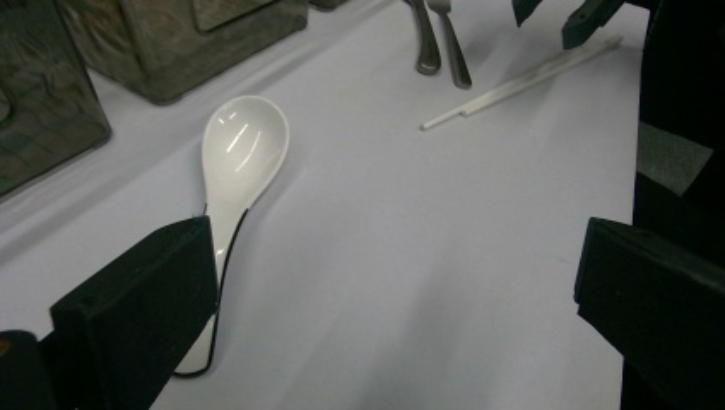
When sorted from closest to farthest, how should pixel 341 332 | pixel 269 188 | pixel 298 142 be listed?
pixel 341 332 → pixel 269 188 → pixel 298 142

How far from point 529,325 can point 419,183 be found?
8.9 cm

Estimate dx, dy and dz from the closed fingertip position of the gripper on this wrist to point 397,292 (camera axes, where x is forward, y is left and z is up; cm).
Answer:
(4.9, -0.6, -3.1)

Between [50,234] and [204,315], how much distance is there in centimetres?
12.3

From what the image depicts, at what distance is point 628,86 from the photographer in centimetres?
31.4

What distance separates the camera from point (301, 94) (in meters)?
0.24

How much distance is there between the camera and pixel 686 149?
3.685 feet

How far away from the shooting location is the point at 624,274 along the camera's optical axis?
6.9 cm

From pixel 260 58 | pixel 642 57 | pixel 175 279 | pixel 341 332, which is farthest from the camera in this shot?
pixel 642 57

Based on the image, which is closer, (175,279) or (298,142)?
(175,279)

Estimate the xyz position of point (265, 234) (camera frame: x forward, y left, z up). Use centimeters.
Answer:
(17.2, 4.5, -1.4)

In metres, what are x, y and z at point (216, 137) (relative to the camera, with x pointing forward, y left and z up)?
(0.191, 0.076, 0.035)

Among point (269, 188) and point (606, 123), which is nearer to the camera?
point (269, 188)

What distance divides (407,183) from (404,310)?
0.07m

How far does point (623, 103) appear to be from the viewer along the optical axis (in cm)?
29.5

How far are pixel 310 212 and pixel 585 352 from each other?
0.14 metres

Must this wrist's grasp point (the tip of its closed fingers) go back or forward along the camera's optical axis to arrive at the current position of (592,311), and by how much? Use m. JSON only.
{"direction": "back", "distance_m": 0.036}

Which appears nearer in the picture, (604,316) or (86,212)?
(604,316)

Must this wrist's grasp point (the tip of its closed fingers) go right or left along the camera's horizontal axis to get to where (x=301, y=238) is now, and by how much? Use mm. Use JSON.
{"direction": "left", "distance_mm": 38}

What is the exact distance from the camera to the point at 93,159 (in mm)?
187

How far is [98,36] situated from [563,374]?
0.929ft

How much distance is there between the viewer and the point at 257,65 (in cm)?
25.8

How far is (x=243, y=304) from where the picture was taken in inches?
5.90

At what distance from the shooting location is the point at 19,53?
0.476ft

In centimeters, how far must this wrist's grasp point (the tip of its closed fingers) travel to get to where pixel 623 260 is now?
5.9

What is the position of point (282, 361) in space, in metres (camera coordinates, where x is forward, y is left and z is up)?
(0.138, 0.030, -0.058)

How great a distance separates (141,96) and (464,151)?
0.20m
